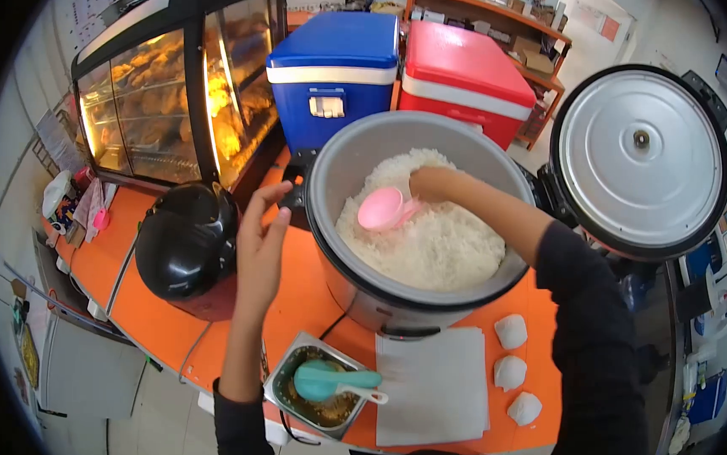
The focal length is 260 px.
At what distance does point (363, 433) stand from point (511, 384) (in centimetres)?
36.5

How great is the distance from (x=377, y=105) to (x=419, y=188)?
29.7 centimetres

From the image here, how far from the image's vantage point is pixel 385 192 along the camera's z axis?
0.521 m

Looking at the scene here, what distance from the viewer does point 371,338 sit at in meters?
0.547

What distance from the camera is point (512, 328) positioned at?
509 mm

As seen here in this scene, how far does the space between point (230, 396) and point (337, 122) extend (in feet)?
2.021

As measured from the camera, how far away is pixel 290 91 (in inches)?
21.95

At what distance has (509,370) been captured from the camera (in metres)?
0.478

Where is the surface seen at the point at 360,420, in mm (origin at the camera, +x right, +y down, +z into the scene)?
(-12, 398, 428)

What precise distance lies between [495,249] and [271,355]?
545 millimetres

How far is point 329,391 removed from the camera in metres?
0.436

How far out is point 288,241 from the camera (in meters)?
0.629

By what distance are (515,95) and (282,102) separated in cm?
56.4

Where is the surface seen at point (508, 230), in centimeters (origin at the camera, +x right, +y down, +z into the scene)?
(16.6, 0.3, 26.6)

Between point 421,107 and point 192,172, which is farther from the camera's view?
point 192,172

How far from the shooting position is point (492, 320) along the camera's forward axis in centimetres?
55.7

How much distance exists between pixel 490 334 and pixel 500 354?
0.204 ft

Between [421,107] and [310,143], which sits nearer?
[421,107]

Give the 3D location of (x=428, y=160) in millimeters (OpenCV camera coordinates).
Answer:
(132, -138, 511)

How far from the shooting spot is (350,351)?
54.1cm
